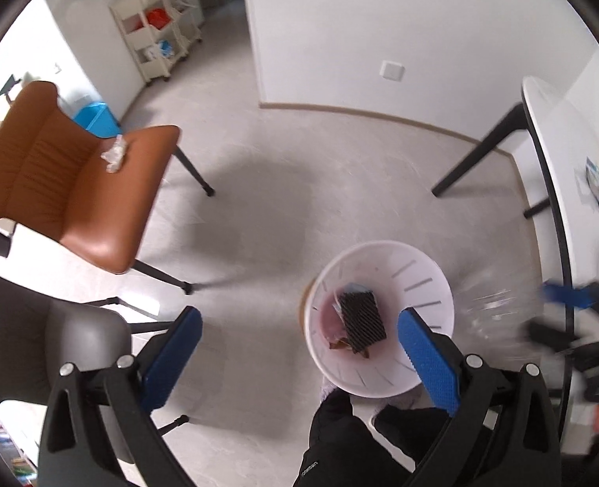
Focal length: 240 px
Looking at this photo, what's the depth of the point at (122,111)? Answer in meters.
1.187

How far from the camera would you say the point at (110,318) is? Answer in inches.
16.7

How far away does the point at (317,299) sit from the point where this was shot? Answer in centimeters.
40.5

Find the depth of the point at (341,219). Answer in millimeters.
957

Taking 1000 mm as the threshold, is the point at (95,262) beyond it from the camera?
No

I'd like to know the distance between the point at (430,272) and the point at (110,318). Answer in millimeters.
693

